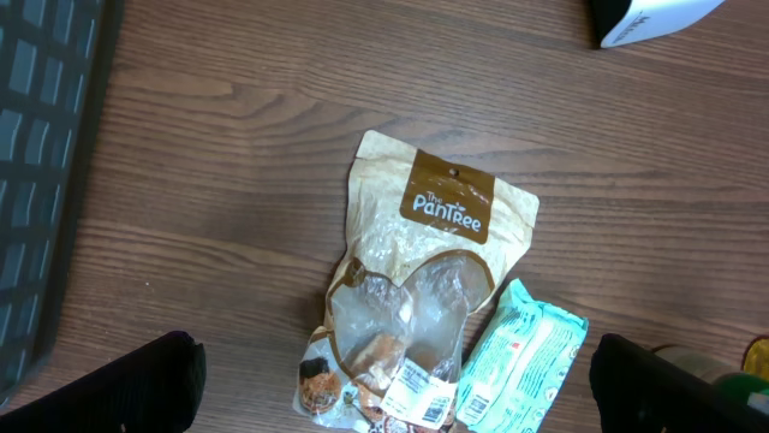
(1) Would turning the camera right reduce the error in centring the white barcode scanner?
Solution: Yes
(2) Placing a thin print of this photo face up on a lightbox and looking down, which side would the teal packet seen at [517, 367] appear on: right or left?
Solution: Right
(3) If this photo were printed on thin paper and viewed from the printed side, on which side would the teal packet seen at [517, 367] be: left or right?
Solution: Right
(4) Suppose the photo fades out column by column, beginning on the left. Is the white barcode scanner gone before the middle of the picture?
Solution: No
